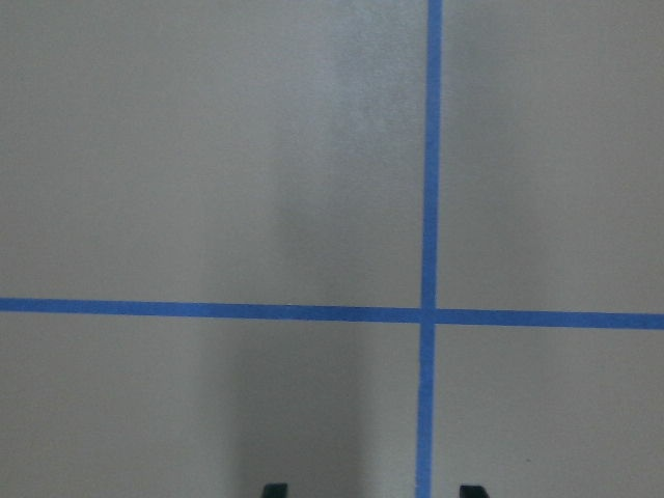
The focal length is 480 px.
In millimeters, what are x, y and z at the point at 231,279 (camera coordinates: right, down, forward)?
(-71, 23, 338)

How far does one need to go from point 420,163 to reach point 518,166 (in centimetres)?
6.6

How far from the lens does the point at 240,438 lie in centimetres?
32.6

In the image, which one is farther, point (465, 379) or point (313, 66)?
point (313, 66)

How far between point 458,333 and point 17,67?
388 millimetres

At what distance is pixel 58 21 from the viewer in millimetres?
372

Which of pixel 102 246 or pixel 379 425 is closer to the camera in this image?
pixel 379 425

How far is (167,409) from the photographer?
333mm

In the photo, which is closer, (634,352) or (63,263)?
(634,352)

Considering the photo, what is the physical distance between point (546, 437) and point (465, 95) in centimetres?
23.5

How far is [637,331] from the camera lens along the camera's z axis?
0.309 metres

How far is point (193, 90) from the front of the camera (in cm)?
35.5

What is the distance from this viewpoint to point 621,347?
1.013ft

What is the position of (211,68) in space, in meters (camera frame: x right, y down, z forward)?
(-0.090, -0.133, 0.356)

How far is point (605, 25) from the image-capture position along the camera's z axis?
0.332 meters

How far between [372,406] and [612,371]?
0.156 metres

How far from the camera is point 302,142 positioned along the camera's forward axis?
0.344 m

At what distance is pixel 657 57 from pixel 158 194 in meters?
0.363

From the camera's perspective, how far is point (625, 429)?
0.994ft

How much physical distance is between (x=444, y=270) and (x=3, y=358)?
32.4cm

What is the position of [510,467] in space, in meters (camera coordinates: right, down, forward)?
(0.115, 0.142, 0.307)
